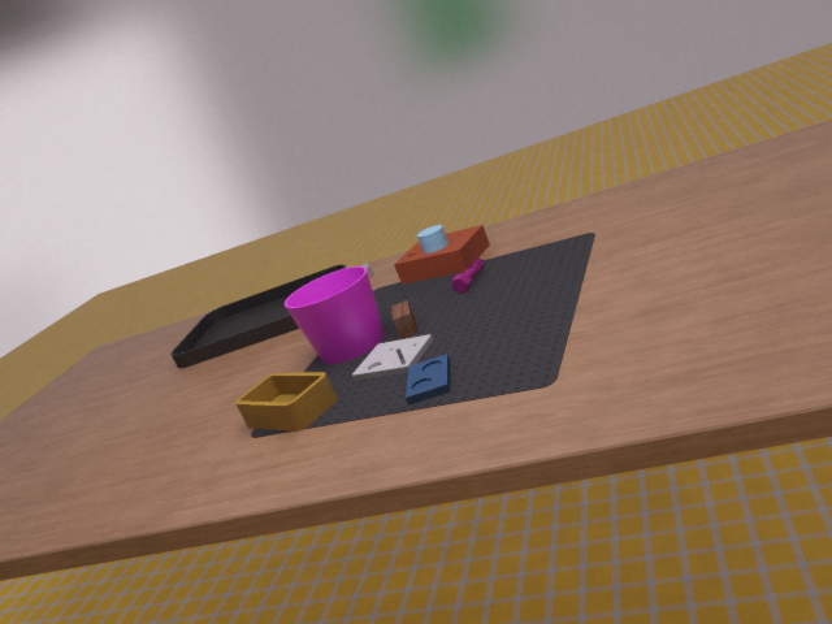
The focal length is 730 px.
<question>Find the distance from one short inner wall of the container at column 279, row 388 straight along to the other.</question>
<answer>10.2cm</answer>
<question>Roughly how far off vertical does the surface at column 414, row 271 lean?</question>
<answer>0 deg</answer>
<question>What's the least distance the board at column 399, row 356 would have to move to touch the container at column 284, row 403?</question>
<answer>3.7cm</answer>
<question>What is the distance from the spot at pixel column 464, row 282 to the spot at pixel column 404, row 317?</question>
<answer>12.4cm</answer>
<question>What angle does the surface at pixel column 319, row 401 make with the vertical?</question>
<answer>0 deg</answer>
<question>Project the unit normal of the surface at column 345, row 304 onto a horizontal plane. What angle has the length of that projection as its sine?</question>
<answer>83 deg</answer>
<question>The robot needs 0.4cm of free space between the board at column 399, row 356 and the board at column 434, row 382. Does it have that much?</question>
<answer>Yep</answer>
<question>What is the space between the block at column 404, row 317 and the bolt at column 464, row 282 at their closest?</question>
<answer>7.4cm</answer>
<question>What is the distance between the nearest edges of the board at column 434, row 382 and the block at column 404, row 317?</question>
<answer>12.2cm</answer>
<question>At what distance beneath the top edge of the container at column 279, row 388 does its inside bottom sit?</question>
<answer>2.9cm</answer>
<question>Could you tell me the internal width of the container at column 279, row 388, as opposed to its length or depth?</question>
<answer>5.8cm</answer>
